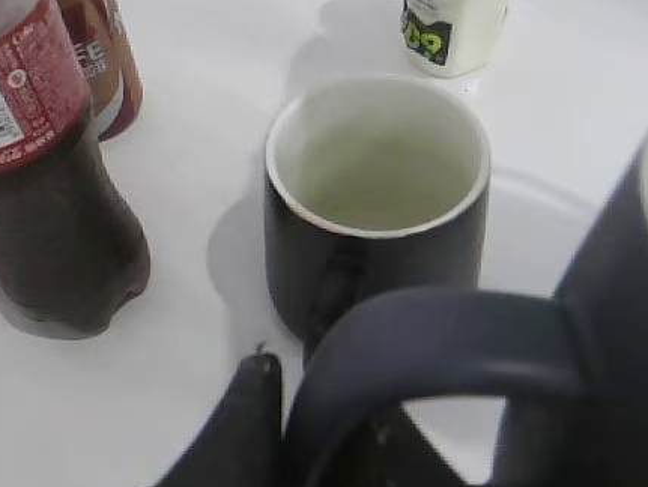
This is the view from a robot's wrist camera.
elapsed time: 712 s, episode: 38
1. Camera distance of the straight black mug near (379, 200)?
33.8 centimeters
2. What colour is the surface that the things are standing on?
The surface is white.
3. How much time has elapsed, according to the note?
712 s
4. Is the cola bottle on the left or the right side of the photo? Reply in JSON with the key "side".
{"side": "left"}
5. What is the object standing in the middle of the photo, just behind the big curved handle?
It is a mug.
